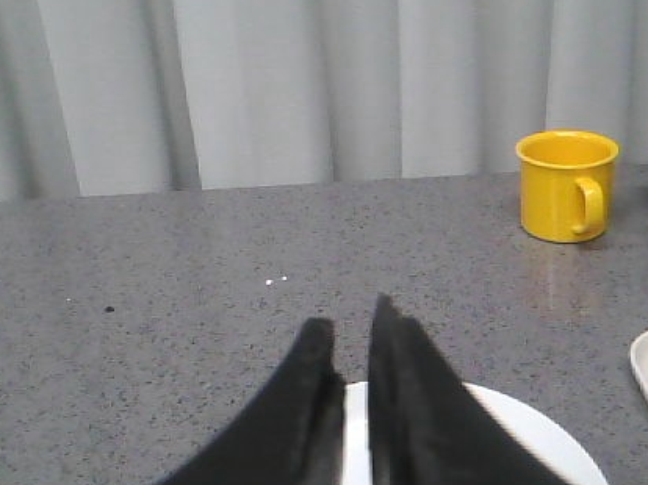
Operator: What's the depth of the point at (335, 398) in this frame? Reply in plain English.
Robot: It's roughly 10.4 cm from the lens.
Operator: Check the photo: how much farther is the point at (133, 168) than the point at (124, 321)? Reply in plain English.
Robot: Roughly 19.6 cm farther from the camera.
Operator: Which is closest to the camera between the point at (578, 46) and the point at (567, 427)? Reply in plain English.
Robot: Looks like the point at (567, 427).
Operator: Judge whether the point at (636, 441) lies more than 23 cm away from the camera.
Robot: yes
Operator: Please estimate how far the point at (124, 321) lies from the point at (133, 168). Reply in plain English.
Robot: 23.7 cm or so.
